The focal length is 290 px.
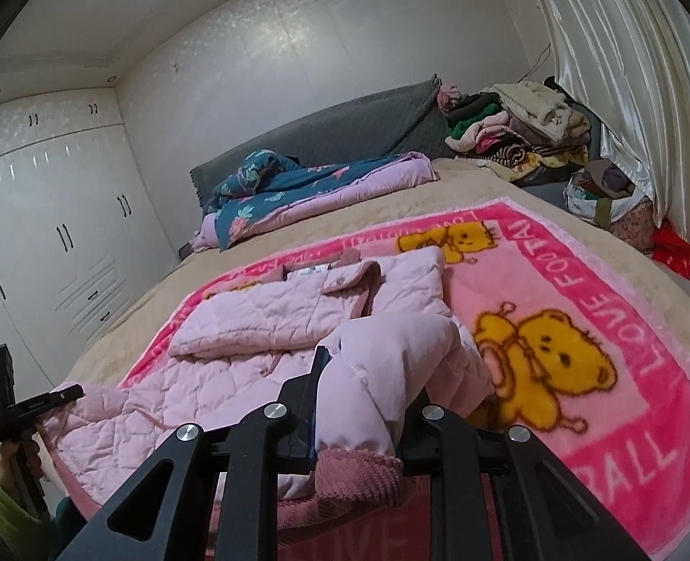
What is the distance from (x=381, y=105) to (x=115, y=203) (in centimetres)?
255.1

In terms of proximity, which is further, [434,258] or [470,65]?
[470,65]

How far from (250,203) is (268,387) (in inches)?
54.96

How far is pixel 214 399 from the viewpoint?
351mm

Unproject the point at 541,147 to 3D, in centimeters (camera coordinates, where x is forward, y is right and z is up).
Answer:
(125.0, 113.1, 78.1)

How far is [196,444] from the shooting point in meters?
0.060

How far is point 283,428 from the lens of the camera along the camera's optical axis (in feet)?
0.239

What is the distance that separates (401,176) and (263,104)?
5.189 feet

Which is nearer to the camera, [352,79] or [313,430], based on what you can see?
[313,430]

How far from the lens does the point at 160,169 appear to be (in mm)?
2348

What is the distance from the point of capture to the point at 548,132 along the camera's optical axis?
1126mm

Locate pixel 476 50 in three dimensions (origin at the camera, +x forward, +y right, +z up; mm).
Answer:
(1617, 1055, 1905)

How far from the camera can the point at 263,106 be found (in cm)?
205.8

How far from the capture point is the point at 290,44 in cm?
178.1

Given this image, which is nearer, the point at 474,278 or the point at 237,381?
the point at 237,381

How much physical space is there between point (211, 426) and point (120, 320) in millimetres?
1273

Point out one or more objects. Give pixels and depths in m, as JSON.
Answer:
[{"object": "headboard", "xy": [346, 117], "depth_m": 1.911}]

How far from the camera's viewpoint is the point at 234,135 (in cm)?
218.3
